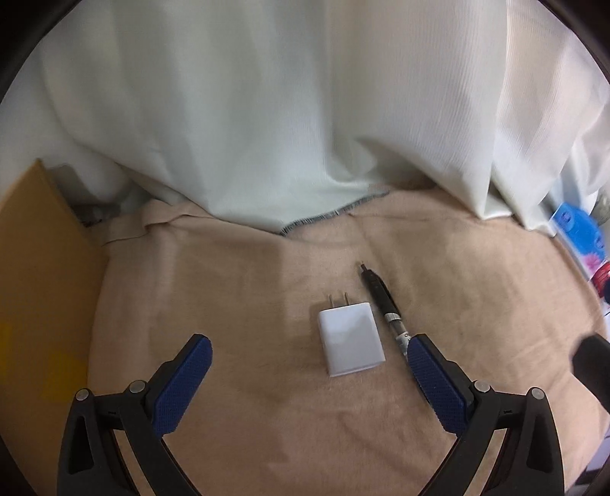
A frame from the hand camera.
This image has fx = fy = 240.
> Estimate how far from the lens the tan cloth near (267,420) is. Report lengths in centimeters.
14.5cm
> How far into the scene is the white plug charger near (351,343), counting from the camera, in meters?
0.151m
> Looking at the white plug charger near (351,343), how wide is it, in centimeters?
4.0cm
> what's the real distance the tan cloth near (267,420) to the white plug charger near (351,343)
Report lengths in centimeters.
8.6cm
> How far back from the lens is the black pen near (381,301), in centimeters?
18.3cm
